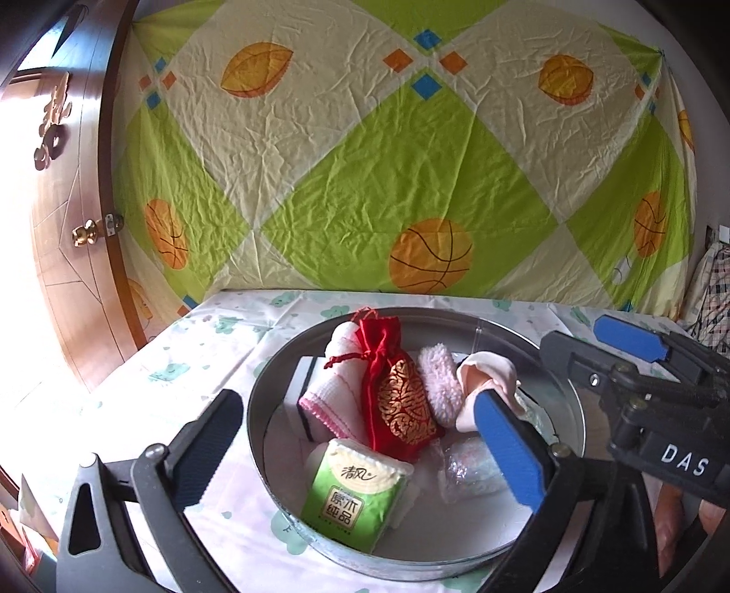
Roughly where is the fluffy pink sock relative to the camera, in mm? Use x right, y up, z backward for the axes and give x, y, z.

(63, -53, -197)

Measured from the camera, what are the coordinates of the green tissue pack along x right, y up, z backward? Please use mm.

(-1, -99, -129)

